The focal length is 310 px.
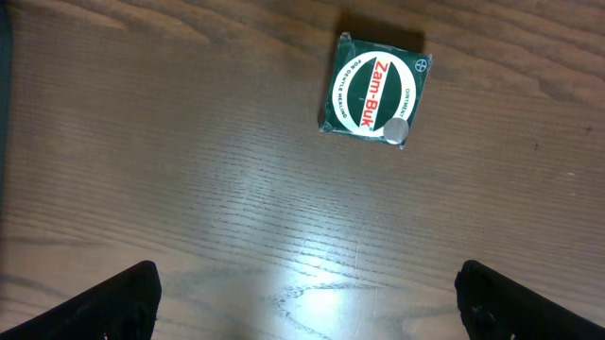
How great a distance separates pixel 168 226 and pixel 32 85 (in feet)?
0.48

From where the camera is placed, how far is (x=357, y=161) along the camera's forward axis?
24.2cm

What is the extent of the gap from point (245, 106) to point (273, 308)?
18.4 centimetres

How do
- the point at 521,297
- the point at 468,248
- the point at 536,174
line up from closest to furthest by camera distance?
the point at 521,297
the point at 536,174
the point at 468,248

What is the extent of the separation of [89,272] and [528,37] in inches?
15.97

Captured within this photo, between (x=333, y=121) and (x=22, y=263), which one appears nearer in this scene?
(x=333, y=121)

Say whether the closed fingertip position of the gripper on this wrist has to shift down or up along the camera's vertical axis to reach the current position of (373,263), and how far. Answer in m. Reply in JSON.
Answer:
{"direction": "down", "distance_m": 0.047}

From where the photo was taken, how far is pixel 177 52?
221 millimetres

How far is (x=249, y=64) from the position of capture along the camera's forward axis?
0.22 meters

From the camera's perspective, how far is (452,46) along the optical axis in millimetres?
216

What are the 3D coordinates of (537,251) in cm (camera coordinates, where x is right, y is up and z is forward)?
(19.8, -6.9, 26.1)

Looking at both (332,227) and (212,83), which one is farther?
(332,227)

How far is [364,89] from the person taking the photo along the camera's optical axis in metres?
0.20

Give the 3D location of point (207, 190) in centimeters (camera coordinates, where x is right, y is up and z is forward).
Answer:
(-8.1, -1.6, 25.2)

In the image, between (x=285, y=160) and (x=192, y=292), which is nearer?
(x=285, y=160)

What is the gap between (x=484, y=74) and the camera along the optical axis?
221 millimetres

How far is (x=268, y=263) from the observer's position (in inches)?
10.63

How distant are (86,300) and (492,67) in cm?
26.1

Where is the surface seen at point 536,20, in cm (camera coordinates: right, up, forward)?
(15.9, 10.5, 21.0)

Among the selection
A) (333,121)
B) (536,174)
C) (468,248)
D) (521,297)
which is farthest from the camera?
(468,248)

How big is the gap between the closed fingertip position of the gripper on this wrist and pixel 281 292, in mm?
199

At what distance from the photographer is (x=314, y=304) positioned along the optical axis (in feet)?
0.92

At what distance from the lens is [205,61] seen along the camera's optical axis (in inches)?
8.77

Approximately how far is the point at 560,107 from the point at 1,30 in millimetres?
407

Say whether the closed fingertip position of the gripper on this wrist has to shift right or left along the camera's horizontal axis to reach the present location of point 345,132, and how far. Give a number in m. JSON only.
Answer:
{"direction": "right", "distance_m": 0.028}

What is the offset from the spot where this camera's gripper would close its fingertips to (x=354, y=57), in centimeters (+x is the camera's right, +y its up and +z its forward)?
(3.1, 10.6, 10.0)

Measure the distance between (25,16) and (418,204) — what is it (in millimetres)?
324
